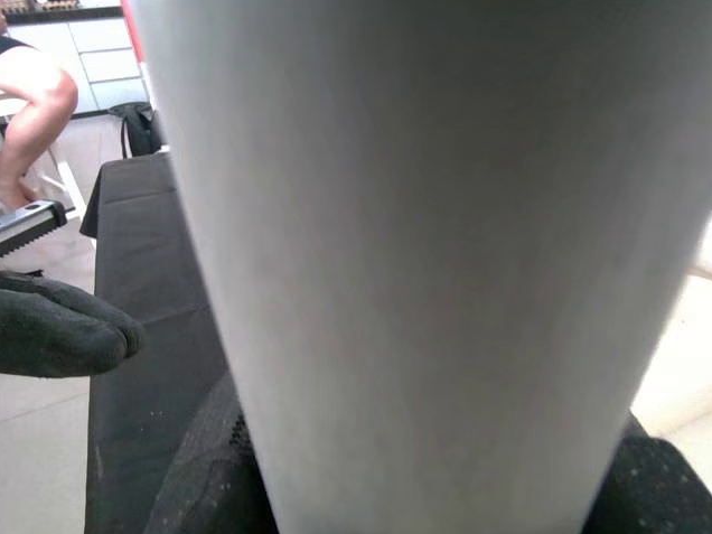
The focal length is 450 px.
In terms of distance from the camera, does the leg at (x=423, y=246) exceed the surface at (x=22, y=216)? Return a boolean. False
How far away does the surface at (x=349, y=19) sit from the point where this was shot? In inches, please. 1.4
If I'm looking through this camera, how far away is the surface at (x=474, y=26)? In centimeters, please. 3.5
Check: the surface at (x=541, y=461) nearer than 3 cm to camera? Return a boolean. False
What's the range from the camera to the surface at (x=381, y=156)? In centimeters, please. 3.9
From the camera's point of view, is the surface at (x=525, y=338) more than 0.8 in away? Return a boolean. True
